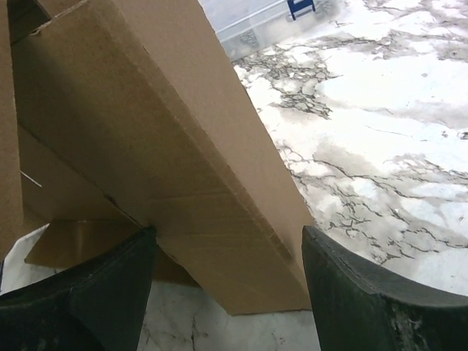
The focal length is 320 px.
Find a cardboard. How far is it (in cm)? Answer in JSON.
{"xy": [129, 90], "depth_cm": 9.2}
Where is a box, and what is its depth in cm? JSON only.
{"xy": [249, 21], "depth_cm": 37.7}
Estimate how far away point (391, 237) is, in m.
0.193
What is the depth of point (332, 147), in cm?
25.6
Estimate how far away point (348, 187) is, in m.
0.227
